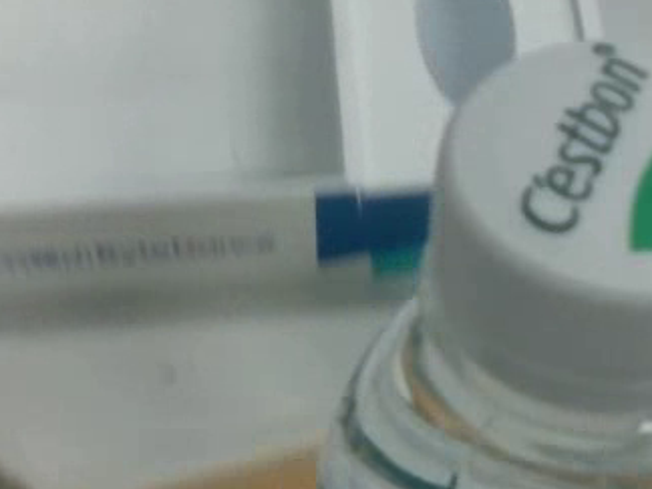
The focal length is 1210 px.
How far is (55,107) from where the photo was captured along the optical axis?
22.90 inches

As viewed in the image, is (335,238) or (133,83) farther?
(133,83)

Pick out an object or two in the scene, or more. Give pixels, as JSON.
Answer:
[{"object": "white screw cap", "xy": [624, 212]}]

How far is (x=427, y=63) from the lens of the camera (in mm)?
502

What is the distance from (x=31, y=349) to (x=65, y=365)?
17 mm

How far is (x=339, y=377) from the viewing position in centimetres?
51.7

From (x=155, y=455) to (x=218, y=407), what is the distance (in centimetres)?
3.3

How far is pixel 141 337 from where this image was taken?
20.76 inches

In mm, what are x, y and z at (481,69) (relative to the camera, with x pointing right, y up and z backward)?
(63, 70, -501)

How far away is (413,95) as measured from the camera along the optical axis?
0.495 metres

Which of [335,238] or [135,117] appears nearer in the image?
[335,238]

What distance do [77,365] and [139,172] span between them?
0.322 feet

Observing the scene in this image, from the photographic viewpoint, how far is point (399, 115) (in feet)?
1.608

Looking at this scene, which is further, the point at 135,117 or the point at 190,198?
the point at 135,117

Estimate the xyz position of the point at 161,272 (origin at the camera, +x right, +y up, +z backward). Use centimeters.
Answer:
(-7.0, -1.2, -52.1)

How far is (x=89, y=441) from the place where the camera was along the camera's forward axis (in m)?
0.506

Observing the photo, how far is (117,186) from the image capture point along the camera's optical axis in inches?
22.09

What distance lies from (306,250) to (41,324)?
4.85 inches
